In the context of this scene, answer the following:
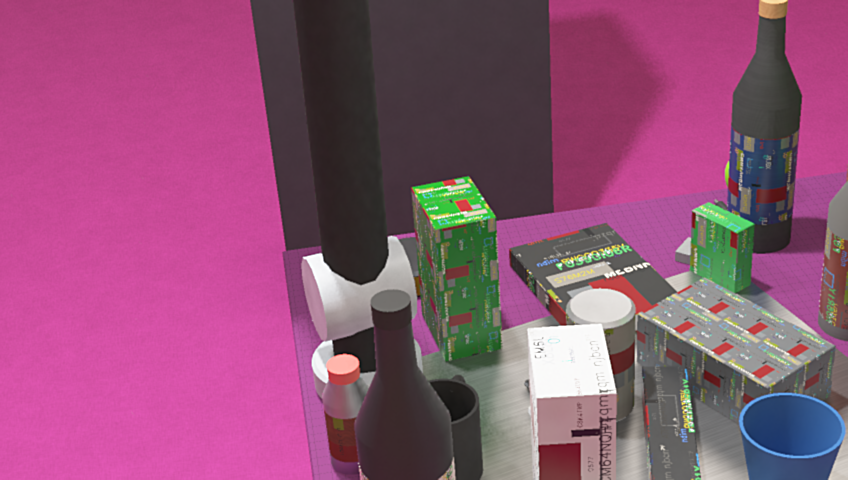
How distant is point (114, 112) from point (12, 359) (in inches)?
47.92

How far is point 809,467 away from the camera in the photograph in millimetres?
1168

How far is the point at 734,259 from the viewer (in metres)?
1.491

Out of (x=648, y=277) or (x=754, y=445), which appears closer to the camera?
(x=754, y=445)

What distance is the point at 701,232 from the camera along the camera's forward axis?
151.9 centimetres

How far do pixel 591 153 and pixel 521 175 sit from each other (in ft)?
2.207

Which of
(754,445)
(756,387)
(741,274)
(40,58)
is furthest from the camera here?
(40,58)

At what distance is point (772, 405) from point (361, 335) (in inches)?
15.81

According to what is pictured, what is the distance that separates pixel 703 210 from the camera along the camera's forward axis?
1515mm

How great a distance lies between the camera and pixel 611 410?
1109 millimetres

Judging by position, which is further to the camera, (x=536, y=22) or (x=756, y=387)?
(x=536, y=22)

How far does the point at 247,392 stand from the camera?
2.738 meters

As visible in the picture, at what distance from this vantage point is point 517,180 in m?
2.893

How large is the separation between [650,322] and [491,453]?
0.705 feet

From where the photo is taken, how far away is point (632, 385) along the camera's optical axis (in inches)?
52.21

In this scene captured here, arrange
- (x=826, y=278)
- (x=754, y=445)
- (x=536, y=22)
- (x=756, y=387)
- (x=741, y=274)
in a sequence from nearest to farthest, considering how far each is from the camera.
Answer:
(x=754, y=445)
(x=756, y=387)
(x=826, y=278)
(x=741, y=274)
(x=536, y=22)

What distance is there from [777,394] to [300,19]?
1.794 ft

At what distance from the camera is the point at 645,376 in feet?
4.387

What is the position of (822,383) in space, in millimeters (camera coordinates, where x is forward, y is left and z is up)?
(1327, -391, -141)

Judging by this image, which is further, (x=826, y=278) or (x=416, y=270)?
(x=416, y=270)

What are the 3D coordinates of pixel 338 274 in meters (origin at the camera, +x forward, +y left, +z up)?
(1.317, 0.083, -0.034)

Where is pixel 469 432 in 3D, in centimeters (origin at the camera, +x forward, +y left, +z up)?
(123.6, -4.2, -17.6)

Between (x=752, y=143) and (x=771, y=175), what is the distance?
4.5 cm
